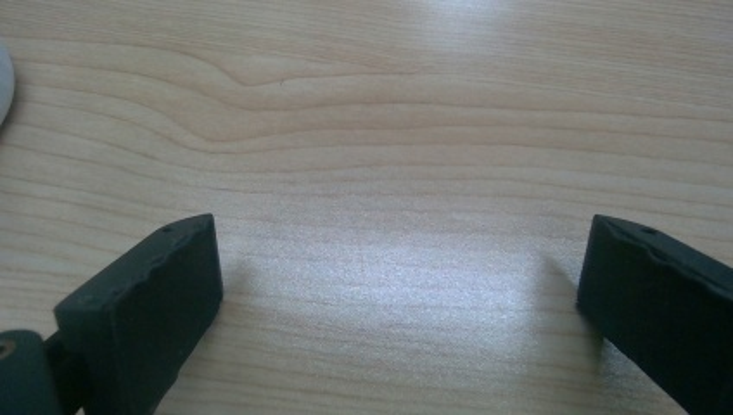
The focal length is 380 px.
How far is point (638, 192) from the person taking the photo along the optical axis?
0.366 ft

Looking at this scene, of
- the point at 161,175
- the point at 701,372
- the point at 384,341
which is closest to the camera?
the point at 701,372

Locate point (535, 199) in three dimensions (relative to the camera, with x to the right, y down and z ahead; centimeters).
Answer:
(5.0, -0.2, 11.1)

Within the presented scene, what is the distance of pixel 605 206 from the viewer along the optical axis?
110mm

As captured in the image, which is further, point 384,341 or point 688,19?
point 688,19

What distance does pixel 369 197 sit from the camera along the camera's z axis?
0.364 ft

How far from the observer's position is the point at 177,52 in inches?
5.45

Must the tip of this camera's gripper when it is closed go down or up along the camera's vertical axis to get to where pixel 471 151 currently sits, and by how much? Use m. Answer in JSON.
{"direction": "up", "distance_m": 0.024}

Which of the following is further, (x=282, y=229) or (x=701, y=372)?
(x=282, y=229)

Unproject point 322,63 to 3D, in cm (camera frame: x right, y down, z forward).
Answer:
(-1.6, -5.2, 13.5)

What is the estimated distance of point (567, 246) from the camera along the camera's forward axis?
0.342 ft

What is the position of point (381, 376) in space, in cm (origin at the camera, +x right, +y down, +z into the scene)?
(0.4, 4.0, 9.0)

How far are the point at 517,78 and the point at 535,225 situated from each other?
0.06 m

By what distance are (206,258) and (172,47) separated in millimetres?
102

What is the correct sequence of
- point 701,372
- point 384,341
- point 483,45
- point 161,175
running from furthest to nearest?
point 483,45 > point 161,175 > point 384,341 > point 701,372

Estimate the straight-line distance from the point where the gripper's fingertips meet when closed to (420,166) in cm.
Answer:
2.1

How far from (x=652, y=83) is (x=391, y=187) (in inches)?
3.99

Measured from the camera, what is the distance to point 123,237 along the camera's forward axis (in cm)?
10.6

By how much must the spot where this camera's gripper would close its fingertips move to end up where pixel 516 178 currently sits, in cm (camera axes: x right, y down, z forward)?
(3.7, -1.5, 0.1)

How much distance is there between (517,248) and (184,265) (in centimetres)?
8.3

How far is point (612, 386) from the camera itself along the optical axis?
8.9 cm

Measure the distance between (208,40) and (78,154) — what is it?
61 millimetres

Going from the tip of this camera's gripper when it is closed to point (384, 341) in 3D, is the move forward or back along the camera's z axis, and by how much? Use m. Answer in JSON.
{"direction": "back", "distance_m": 0.019}

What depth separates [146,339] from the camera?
0.197 feet

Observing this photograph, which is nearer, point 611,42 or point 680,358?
point 680,358

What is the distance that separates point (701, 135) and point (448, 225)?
9.0cm

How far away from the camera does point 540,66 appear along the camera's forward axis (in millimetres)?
134
